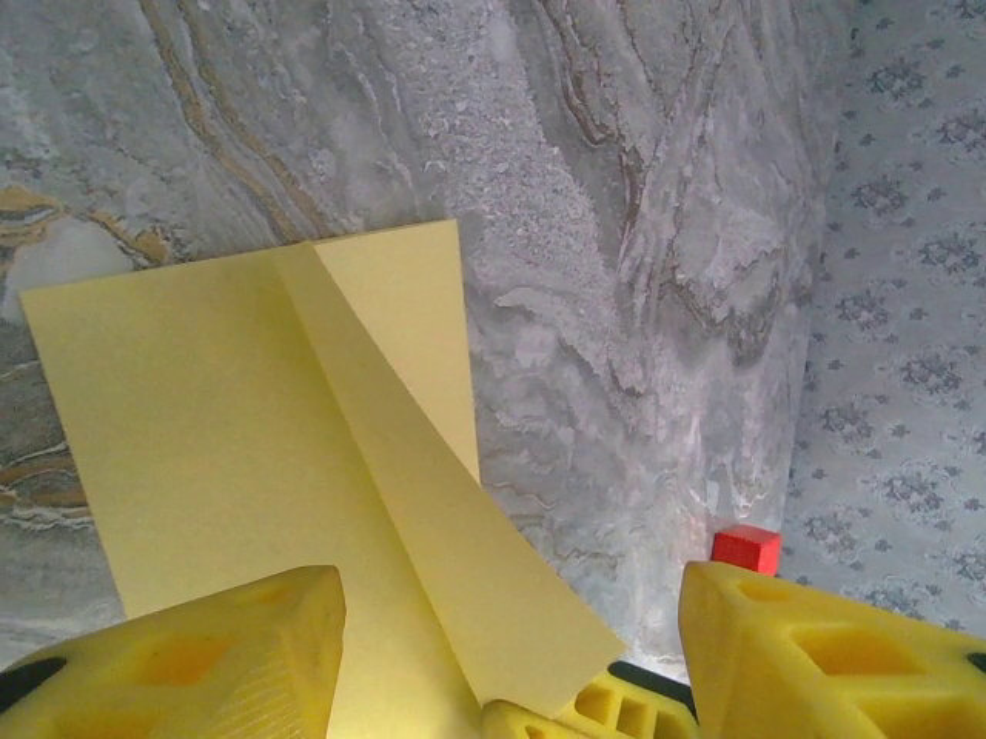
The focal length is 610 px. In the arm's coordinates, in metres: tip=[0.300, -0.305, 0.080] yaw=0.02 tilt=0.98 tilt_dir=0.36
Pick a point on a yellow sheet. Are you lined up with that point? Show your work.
Yellow sheet: pixel (231, 470)
Spot straight below the gripper: (313, 521)
Gap right in the picture ≈ -0.014 m
Gap up in the picture ≈ 0.014 m
Picture right, in the arm's axes = (cos(yaw), sin(yaw)) = (cos(0.02), sin(0.02)) = (1.000, 0.020)
Picture up, in the arm's axes = (-sin(yaw), cos(yaw)) = (-0.020, 1.000)
Move = gap right × picture right + gap up × picture up = -0.014 × (1.000, 0.020) + 0.014 × (-0.020, 1.000) = (-0.014, 0.014) m
Goal = tip + move = (0.300, -0.305) + (-0.014, 0.014) = (0.286, -0.291) m
Distance to move = √((-0.014)² + 0.014²) = 0.01980 m
Lined up (within 0.02 m)? 0.01980 < 0.02, so yes
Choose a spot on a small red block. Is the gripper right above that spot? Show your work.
Small red block: pixel (751, 547)
Spot straight below the gripper: (313, 521)
Gap right in the picture ≈ 0.319 m
Gap up in the picture ≈ -0.128 m
Picture right, in the arm's axes = (cos(yaw), sin(yaw)) = (cos(0.02), sin(0.02)) = (1.000, 0.020)
Picture up, in the arm's axes = (-sin(yaw), cos(yaw)) = (-0.020, 1.000)
Move = gap right × picture right + gap up × picture up = 0.319 × (1.000, 0.020) + (-0.128) × (-0.020, 1.000) = (0.322, -0.122) m
Goal = tip + move = (0.300, -0.305) + (0.322, -0.122) = (0.622, -0.427) m
Distance to move = √(0.322² + (-0.122)²) = 0.344 m
Lined up (within 0.02 m)? 0.344 ≥ 0.02, so no
